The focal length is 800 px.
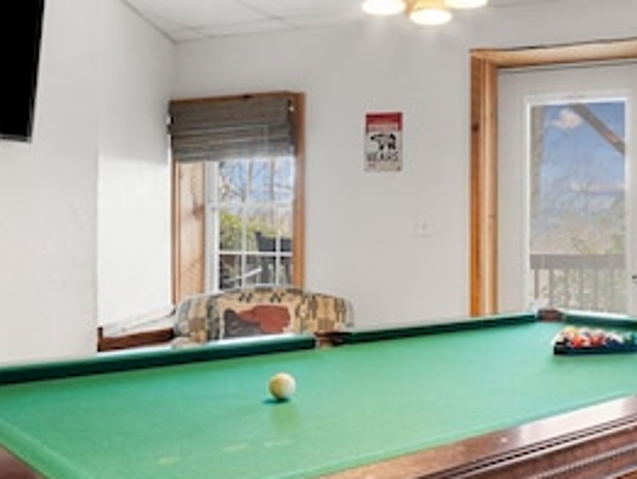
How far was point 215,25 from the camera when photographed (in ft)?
16.0

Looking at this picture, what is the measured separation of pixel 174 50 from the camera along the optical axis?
5.23 meters

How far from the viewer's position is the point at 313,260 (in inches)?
188

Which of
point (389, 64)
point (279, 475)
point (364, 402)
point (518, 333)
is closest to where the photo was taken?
point (279, 475)

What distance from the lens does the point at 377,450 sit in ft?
4.02

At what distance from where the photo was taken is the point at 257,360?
7.16 ft

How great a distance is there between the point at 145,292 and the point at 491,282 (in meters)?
2.04

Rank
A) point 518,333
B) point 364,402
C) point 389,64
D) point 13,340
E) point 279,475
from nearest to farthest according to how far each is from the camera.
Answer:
point 279,475 → point 364,402 → point 518,333 → point 13,340 → point 389,64

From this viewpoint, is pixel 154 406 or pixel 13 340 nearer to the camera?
pixel 154 406

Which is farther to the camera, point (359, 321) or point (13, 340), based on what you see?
point (359, 321)

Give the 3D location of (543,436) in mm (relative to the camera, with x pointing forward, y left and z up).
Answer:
(1230, -358, -313)

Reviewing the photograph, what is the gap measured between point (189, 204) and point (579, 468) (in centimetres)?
420

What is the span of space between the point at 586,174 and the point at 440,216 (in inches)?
32.8

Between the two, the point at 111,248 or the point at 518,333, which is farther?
the point at 111,248

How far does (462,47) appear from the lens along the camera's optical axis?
4.29m

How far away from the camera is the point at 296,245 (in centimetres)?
483

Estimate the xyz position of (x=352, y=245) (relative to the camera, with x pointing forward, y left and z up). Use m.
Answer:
(4.65, -0.21, -0.04)

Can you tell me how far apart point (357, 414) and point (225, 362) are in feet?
2.25

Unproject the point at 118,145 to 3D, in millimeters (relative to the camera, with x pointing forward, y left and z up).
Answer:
(4664, 1089, 526)

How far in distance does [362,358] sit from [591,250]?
2.41m

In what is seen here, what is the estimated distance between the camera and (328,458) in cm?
122

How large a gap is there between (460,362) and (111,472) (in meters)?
1.08

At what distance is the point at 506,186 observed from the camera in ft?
14.4
